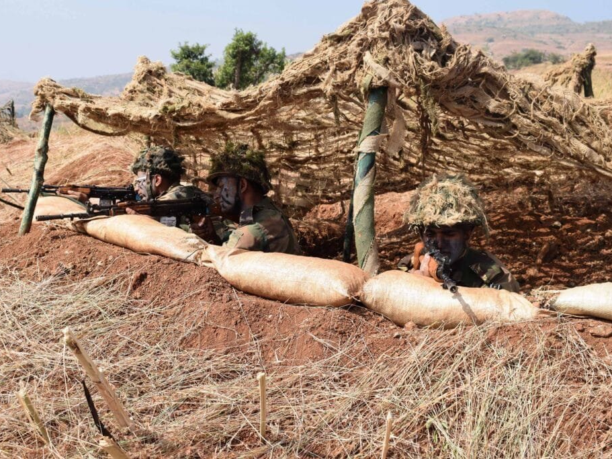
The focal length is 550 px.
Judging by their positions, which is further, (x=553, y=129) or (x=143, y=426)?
(x=553, y=129)

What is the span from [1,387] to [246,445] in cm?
128

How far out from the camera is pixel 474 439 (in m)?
2.17

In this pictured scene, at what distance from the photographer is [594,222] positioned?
560cm

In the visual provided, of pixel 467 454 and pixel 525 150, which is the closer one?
pixel 467 454

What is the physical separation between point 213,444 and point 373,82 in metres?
2.09

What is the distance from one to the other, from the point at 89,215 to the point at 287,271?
1.89 metres

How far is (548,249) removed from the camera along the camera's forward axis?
16.9 feet

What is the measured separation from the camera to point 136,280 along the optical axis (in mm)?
3395

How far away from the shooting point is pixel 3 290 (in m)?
3.46

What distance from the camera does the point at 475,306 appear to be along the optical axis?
276 centimetres

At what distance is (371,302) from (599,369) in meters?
1.09

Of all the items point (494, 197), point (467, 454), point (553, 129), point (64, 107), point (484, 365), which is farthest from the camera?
point (494, 197)

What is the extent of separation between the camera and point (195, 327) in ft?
9.54

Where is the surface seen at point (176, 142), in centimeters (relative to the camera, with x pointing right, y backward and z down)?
(-114, -479, -76)

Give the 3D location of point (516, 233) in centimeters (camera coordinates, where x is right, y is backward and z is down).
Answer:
(214, -564, 4)

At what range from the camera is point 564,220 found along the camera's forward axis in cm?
569

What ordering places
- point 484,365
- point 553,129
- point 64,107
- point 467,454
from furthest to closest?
point 64,107
point 553,129
point 484,365
point 467,454

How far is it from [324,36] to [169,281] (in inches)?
71.2

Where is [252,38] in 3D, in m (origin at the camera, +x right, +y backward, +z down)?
(-1.59, -16.37, -5.72)

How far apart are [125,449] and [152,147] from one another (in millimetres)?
3288

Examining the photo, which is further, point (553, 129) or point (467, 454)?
point (553, 129)

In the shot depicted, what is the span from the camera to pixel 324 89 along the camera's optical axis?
339 cm
